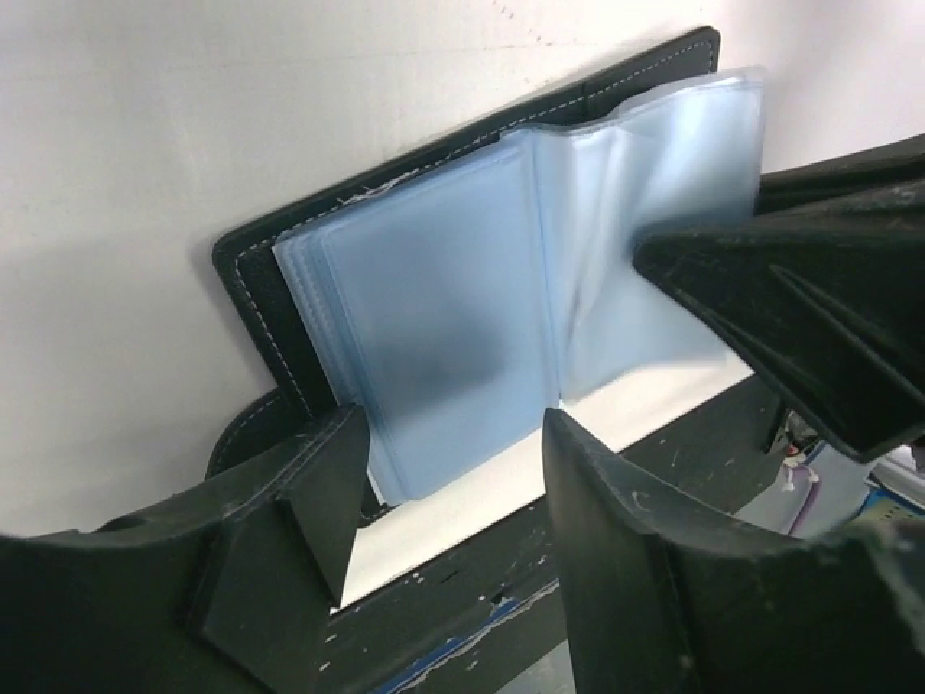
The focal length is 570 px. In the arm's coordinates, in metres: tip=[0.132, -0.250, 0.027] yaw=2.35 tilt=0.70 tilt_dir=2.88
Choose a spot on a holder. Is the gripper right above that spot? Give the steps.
Holder: pixel (434, 289)
Spot straight below the gripper: (426, 391)
Error right in the image ≈ 0.003 m
Error up in the image ≈ 0.030 m
Image right, in the arm's axes = (cos(yaw), sin(yaw)) = (cos(2.35), sin(2.35)) = (-0.703, 0.711)
Image up, in the arm's axes = (-sin(yaw), cos(yaw)) = (-0.711, -0.703)
Move = error right · image right + error up · image up = 0.003 · (-0.703, 0.711) + 0.030 · (-0.711, -0.703) = (-0.023, -0.019) m
Target = tip + move = (0.132, -0.250) + (-0.023, -0.019) = (0.109, -0.269) m
Distance to move = √((-0.023)² + (-0.019)²) = 0.030 m
Lined up (within 0.02 m)? 0.030 ≥ 0.02, so no
